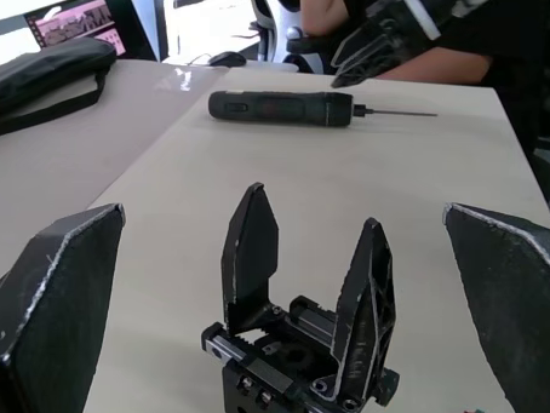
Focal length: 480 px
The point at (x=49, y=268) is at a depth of 6.8 cm.
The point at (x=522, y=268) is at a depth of 7.6 cm.
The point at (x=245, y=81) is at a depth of 71.3 cm.
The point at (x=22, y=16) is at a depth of 97.5 cm.
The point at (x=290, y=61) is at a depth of 115.5 cm.
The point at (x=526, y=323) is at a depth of 7.7 cm.
